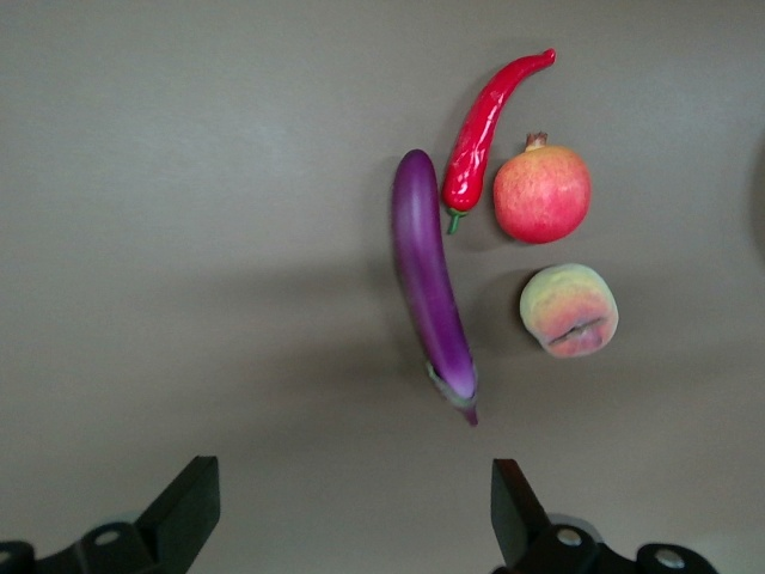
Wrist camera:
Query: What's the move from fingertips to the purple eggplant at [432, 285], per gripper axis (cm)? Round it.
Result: right: 5 / up: 5 / forward: 23
